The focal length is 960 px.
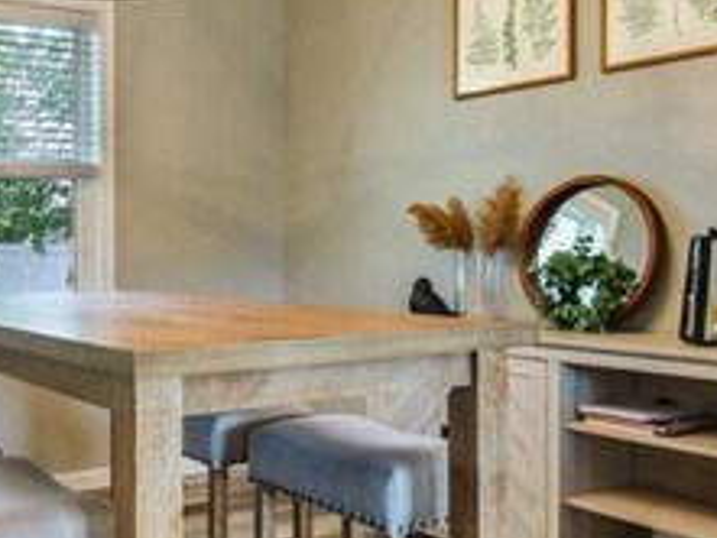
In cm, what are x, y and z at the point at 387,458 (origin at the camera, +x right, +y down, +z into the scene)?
(4, 36, 186)

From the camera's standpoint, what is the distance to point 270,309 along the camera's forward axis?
200 cm

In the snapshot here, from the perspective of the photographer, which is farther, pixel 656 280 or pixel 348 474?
pixel 656 280

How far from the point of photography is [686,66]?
3.11 meters

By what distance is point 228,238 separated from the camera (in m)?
4.43

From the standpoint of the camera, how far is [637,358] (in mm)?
2752

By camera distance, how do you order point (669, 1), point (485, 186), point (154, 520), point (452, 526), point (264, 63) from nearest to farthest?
1. point (154, 520)
2. point (452, 526)
3. point (669, 1)
4. point (485, 186)
5. point (264, 63)

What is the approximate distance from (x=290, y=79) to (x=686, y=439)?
2585mm

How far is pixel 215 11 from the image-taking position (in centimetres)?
437

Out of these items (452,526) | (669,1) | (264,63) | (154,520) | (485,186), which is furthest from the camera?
(264,63)

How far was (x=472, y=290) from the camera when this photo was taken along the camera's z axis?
3713mm

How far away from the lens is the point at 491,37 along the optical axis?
366 cm

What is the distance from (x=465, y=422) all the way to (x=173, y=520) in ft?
1.92

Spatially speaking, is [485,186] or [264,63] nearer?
[485,186]

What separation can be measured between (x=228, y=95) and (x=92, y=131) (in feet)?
2.38

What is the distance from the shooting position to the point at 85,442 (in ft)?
13.0

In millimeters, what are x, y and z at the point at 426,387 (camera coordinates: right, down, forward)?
(105, 204, 1693)

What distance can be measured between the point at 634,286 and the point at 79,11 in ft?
7.94

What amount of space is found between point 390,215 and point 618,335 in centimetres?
130

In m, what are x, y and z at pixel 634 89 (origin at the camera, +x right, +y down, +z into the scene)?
(0.84, -0.57, 3.24)

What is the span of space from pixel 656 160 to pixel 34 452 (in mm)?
2584

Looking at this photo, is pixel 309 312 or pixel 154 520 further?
pixel 309 312

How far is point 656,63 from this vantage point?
10.4ft
